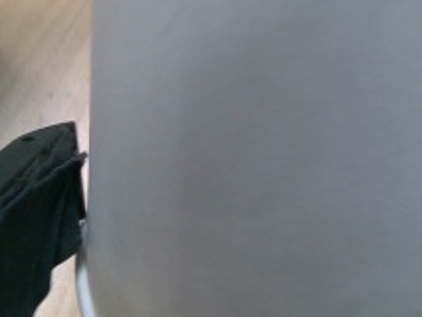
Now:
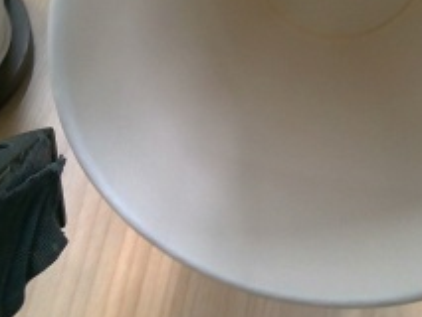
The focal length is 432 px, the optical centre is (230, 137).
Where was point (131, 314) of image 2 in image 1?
out of view
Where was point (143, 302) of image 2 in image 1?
out of view
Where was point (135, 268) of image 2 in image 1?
out of view
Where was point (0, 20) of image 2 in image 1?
out of view
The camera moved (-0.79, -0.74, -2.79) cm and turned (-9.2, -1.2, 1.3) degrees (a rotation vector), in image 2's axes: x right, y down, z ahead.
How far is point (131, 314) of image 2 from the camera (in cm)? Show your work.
In image 1: out of view, so can't triangulate
Depth: about 18.2 cm
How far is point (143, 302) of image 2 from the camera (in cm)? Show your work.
In image 1: out of view, so can't triangulate
Depth: about 18.5 cm
